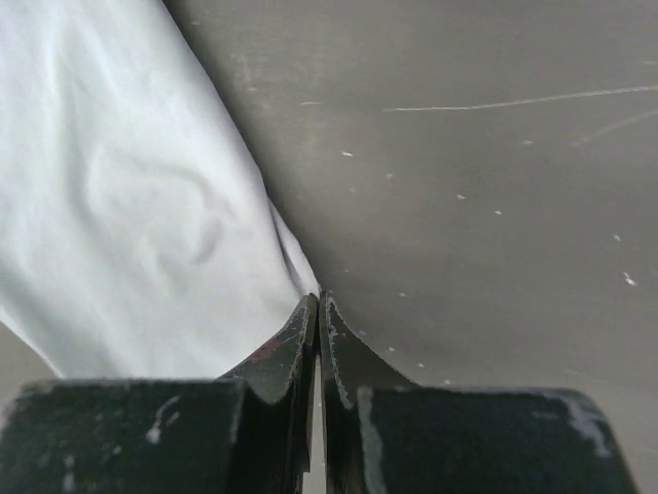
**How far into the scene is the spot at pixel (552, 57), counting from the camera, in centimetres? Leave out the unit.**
14.3

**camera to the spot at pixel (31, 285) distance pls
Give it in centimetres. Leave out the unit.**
18.8

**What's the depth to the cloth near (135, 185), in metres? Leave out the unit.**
0.169

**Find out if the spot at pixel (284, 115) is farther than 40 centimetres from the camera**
no

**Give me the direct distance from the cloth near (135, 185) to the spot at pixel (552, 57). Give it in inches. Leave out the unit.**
6.7

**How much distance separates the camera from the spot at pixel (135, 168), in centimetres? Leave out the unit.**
16.7

